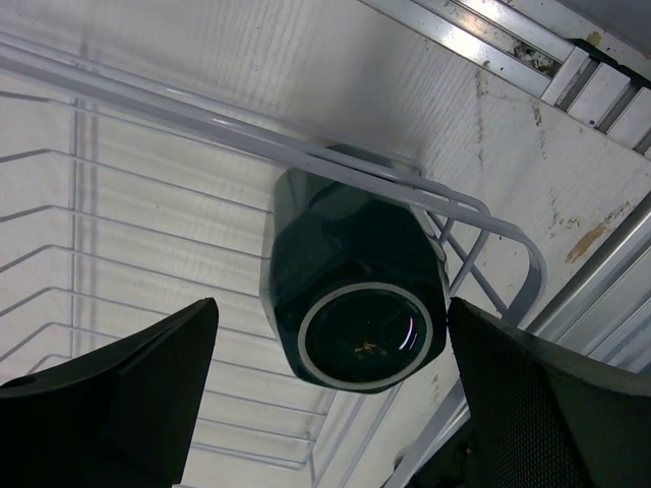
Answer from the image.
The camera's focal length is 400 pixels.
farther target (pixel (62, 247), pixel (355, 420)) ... pixel (355, 420)
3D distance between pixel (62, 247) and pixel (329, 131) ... 19.5 centimetres
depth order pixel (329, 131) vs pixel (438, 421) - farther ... pixel (329, 131)
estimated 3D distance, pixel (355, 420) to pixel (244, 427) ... 9.6 centimetres
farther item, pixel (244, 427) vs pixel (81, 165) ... pixel (244, 427)
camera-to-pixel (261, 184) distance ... 24.1 centimetres
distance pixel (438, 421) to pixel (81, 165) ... 24.4 centimetres
